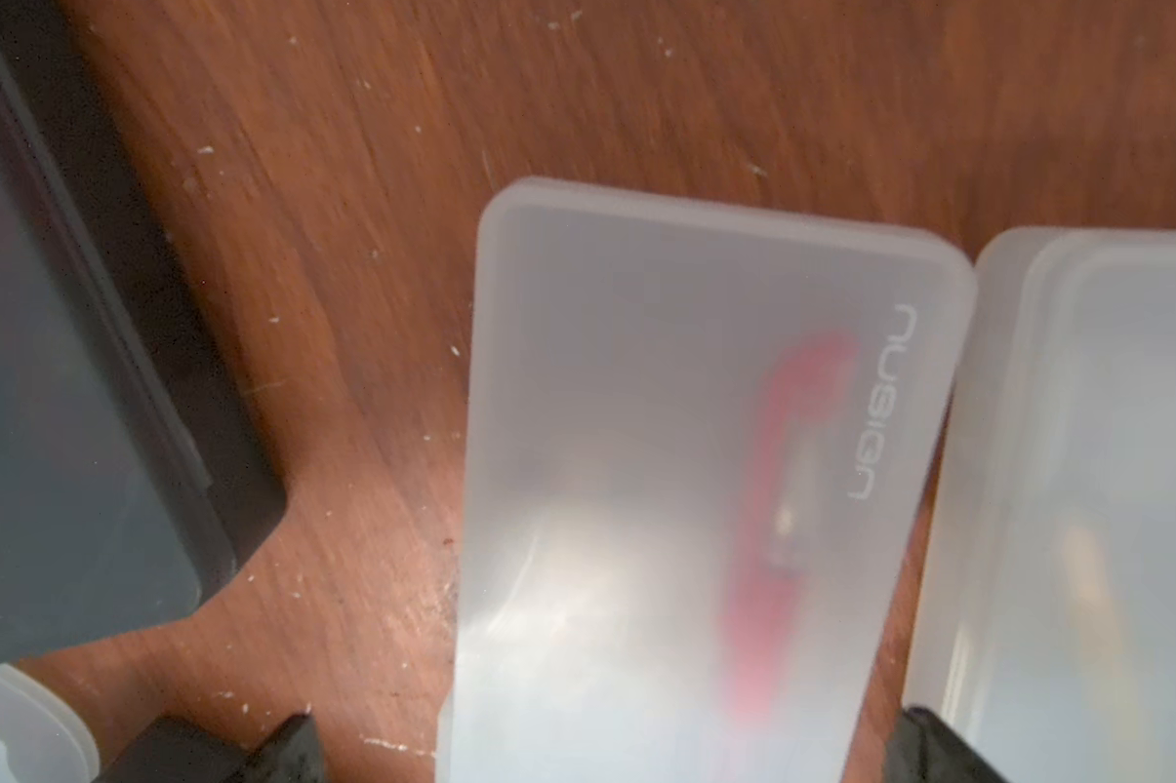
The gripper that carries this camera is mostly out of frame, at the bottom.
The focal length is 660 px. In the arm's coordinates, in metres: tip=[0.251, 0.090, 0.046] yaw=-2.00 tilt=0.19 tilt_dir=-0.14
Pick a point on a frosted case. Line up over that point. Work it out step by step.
Frosted case: pixel (634, 562)
Spot straight below the gripper: (627, 589)
Gap right in the image: about 0.002 m
Gap up in the image: about 0.012 m
Image right, in the arm's axes = (cos(yaw), sin(yaw)) = (cos(-2.00), sin(-2.00)) = (-0.416, -0.909)
Image up, in the arm's axes = (-sin(yaw), cos(yaw)) = (0.909, -0.416)
Move = gap right * image right + gap up * image up = 0.002 * (-0.416, -0.909) + 0.012 * (0.909, -0.416) = (0.010, -0.007) m
Goal = tip + move = (0.251, 0.090) + (0.010, -0.007) = (0.261, 0.083) m
Length of the move = sqrt(0.010^2 + (-0.007)^2) = 0.012 m
Lined up to begin with (within 0.02 m)? 0.012 < 0.02, so yes
